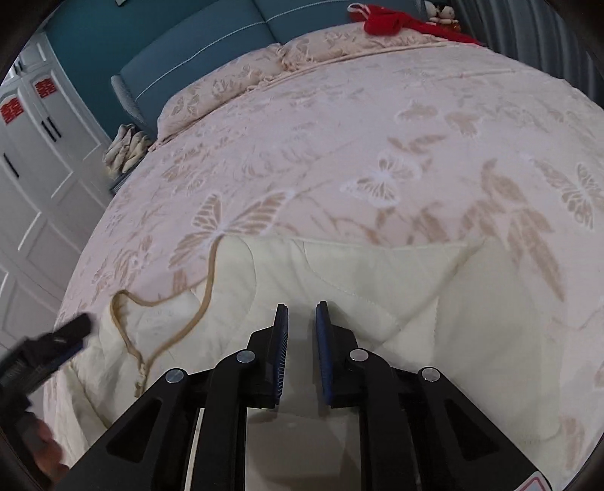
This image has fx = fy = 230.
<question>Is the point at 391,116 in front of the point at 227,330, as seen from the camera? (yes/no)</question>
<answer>no</answer>
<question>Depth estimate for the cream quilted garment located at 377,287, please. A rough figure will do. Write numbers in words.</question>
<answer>one hundred twenty-eight millimetres</answer>
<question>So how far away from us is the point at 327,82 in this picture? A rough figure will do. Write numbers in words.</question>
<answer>four hundred forty-eight millimetres</answer>
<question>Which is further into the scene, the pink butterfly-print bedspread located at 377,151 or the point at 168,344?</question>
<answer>the pink butterfly-print bedspread located at 377,151</answer>
